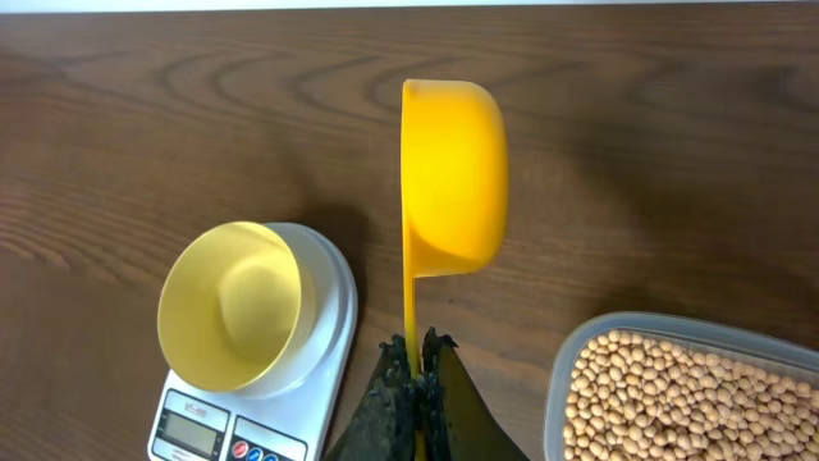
Input: How deep is the white scale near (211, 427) relative to the fingertips, in the gripper's pointing direction? Tell me briefly.
Output: Estimated 16.4 centimeters.
Input: What would it take, sideways and vertically, for the arm to point at the white scale? Tell me briefly.
Output: 15.8 centimeters left and 21.4 centimeters down, roughly.
Input: For alignment with the pale yellow bowl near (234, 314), would you move the gripper left or right? Tell me briefly.
Output: Left!
Input: What's the approach-axis offset to the pale yellow bowl from the fingertips? Tell me briefly.
Output: Close to 20.6 centimeters.
